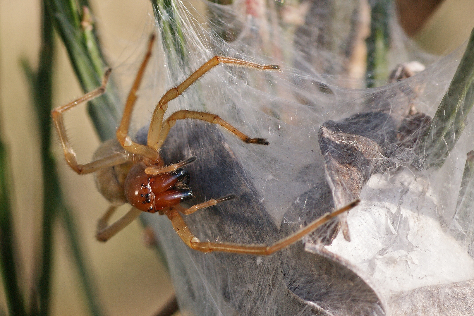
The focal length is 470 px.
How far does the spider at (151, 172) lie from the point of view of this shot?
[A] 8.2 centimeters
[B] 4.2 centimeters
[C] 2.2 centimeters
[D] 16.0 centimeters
B
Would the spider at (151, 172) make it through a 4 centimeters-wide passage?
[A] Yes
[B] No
A
